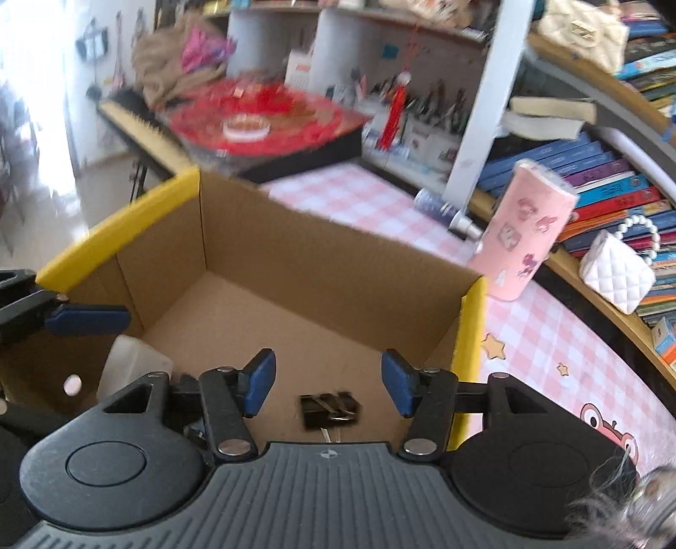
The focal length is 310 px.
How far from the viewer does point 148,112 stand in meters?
0.63

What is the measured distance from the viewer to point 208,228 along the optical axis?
26.9 cm

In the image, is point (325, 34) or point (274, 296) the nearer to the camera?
point (274, 296)

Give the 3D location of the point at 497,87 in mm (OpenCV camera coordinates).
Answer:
(232, -264, 324)

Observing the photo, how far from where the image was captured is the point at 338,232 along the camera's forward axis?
0.703 feet

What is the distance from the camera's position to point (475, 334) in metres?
0.15

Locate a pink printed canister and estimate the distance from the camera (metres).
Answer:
(526,237), 0.294 metres

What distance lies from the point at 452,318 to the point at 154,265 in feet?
0.77

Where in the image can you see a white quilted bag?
(617, 270)

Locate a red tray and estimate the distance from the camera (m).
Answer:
(262, 114), 0.517 m

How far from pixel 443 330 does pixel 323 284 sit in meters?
0.10

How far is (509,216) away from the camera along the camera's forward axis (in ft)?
0.99

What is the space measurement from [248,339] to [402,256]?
150 mm

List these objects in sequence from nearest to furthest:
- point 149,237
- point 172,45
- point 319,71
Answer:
point 149,237 → point 319,71 → point 172,45

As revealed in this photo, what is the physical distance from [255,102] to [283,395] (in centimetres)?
56.7

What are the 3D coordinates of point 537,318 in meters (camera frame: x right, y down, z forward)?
(0.275, 0.049, 0.345)

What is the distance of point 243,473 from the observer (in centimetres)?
4.8

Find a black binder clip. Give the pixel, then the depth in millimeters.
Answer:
[329, 410], 231 millimeters

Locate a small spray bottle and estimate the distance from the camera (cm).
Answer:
[443, 211], 44.2 cm

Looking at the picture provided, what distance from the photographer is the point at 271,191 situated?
445mm

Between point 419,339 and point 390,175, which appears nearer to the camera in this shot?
point 419,339

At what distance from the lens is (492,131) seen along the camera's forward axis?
1.206 feet
